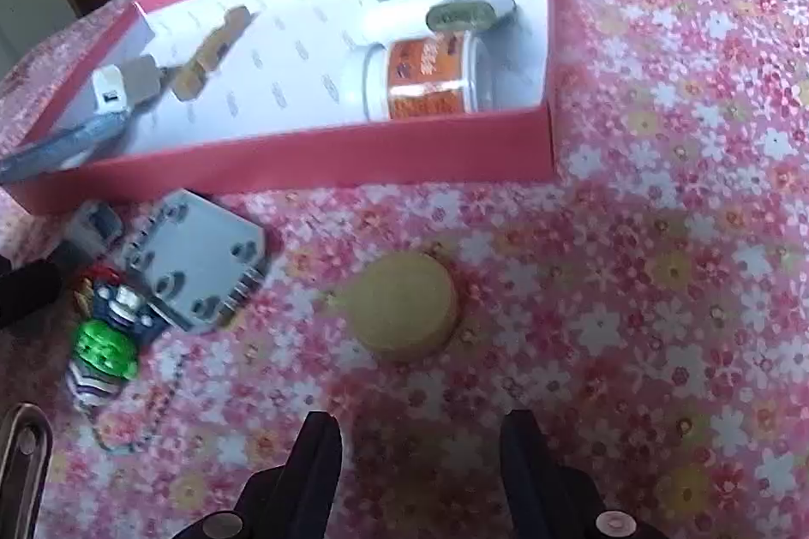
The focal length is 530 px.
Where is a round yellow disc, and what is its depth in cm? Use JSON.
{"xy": [406, 307], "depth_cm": 14.4}
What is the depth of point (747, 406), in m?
0.115
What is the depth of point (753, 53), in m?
0.160
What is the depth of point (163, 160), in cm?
18.1
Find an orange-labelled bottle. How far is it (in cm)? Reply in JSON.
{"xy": [423, 75], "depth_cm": 14.7}
